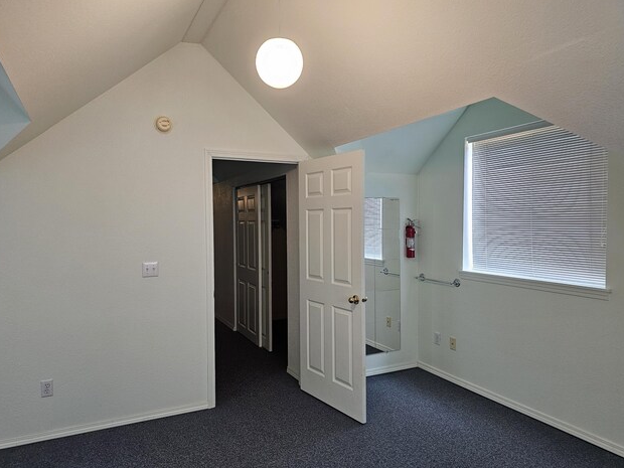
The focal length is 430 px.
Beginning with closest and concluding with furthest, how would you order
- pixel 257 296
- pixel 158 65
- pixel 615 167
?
pixel 615 167 < pixel 158 65 < pixel 257 296

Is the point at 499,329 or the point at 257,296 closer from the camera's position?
the point at 499,329

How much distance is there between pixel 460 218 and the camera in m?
3.79

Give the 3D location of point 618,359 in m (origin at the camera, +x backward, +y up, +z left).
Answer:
(-2.69, -0.79, -1.92)

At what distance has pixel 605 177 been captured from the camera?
9.20 feet

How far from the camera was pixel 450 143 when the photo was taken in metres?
3.88

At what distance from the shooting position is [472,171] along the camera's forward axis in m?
3.75

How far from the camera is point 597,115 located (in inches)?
81.2

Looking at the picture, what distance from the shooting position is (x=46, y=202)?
2.90 meters

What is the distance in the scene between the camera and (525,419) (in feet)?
10.4

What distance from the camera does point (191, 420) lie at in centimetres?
320

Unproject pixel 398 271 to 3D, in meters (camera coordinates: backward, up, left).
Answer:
(-4.16, -0.36, -0.83)

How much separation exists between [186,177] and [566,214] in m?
2.79

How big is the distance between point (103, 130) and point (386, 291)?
2.78m

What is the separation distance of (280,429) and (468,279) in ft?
6.52

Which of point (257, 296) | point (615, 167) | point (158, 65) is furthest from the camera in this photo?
point (257, 296)

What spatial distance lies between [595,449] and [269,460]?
2.08 metres

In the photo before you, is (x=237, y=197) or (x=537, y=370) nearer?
(x=537, y=370)

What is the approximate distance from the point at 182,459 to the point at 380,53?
2706 millimetres

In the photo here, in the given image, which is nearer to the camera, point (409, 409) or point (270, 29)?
point (270, 29)

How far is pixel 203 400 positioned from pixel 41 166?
2.08 metres

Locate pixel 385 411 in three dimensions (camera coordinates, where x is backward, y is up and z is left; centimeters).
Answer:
(-331, -137, -57)

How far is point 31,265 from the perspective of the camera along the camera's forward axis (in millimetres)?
2875
